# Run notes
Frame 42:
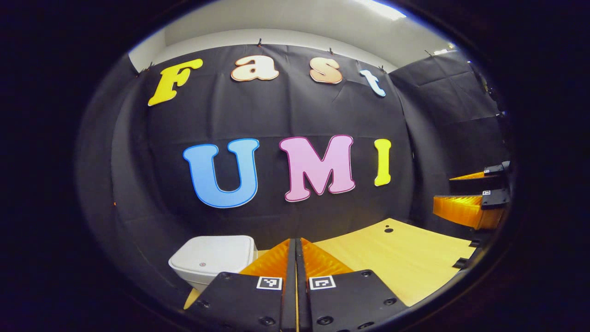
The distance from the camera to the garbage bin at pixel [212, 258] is 232 mm.
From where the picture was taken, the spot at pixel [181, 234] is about 530 mm away.
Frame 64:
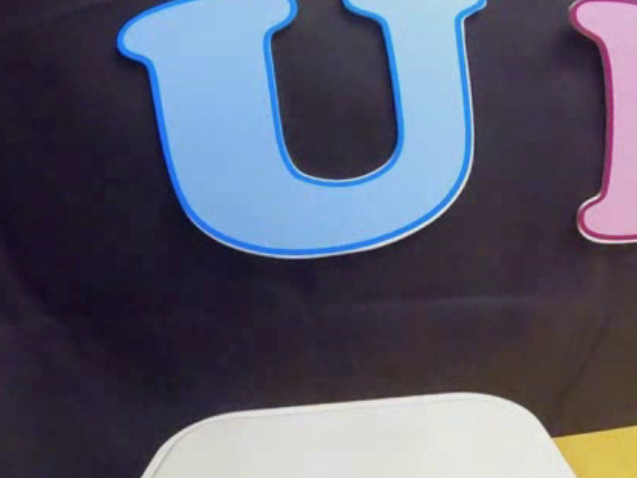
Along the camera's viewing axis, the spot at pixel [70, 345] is 533 mm out.
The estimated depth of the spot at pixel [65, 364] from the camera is 537 mm.
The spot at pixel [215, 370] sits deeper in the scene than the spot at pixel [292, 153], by 84 mm.
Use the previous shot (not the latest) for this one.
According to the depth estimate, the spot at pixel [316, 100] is 637 mm from the camera.
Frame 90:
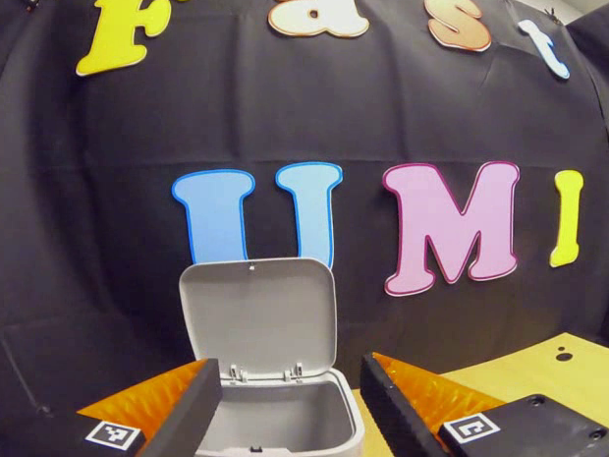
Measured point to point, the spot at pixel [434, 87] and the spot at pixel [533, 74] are 379 mm apart.
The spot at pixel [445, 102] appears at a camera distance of 613 mm.
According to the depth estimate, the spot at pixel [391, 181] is 619 mm from the camera.
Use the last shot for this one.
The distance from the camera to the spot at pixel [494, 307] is 662 mm.
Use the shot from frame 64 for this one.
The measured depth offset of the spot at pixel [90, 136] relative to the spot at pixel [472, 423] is 225 mm.
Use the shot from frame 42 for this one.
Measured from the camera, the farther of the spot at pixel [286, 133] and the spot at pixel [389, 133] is the spot at pixel [389, 133].
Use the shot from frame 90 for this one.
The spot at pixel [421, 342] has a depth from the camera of 670 mm.
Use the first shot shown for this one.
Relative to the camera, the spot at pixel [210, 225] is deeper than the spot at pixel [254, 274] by 499 mm.
